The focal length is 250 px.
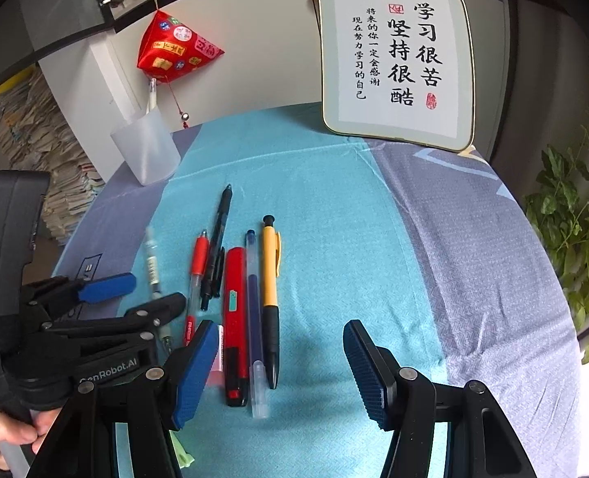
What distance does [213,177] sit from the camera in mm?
279

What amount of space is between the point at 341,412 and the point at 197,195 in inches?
9.73

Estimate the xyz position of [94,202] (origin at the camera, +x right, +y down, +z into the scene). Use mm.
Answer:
(-327, -69, 317)

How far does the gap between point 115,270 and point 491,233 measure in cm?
36.2

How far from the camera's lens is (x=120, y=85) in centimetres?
48.1

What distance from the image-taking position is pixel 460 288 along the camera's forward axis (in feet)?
0.484

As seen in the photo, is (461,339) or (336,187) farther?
(336,187)

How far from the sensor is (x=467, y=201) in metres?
0.199

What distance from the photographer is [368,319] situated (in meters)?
0.147

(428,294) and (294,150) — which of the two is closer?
(428,294)

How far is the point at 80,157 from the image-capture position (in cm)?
68.7

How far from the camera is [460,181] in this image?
0.218 m

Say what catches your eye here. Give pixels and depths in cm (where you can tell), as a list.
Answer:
- red pouch [177, 50]
- plant [569, 233]
- blue pen [254, 303]: 16.3 cm

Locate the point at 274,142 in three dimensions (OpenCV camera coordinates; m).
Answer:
(-0.024, -0.125, 0.310)

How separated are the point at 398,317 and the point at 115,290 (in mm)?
215

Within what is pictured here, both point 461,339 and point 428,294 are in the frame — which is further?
point 428,294

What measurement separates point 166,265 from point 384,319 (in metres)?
0.183

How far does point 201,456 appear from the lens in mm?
99
